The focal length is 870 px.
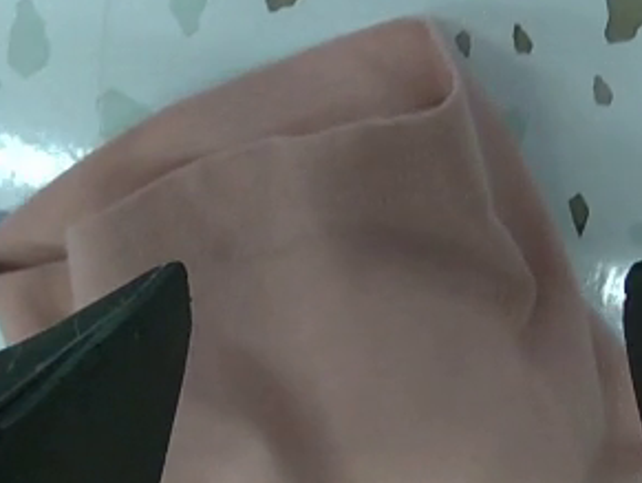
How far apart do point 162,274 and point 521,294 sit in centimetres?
8.0

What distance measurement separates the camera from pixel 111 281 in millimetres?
193

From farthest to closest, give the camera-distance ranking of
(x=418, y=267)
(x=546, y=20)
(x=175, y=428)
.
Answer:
(x=175, y=428) → (x=418, y=267) → (x=546, y=20)

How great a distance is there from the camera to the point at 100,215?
188 mm

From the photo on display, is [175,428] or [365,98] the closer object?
[365,98]

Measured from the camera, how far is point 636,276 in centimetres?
14.1

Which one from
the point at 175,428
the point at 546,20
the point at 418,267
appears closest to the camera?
the point at 546,20

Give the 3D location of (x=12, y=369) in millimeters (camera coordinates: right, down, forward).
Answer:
(-34, 14, 102)

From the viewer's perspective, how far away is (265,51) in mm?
185

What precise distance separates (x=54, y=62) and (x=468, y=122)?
0.309 feet

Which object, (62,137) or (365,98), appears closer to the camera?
(365,98)

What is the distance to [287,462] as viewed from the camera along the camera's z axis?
0.711 feet

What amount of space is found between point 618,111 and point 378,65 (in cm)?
5.1

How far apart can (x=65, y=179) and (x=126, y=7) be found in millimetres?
41

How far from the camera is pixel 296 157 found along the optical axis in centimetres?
17.5

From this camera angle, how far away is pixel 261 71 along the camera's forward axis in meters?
0.184

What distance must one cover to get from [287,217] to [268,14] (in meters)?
0.043

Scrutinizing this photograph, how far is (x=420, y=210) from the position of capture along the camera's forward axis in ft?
0.578

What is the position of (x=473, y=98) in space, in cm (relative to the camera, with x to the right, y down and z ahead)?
(3.1, -2.9, 17.5)

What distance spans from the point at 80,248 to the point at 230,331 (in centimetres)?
3.8

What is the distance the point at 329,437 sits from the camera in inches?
8.38

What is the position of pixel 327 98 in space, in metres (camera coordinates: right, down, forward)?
(0.002, -0.030, 0.182)

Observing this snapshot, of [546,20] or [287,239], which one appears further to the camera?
[287,239]
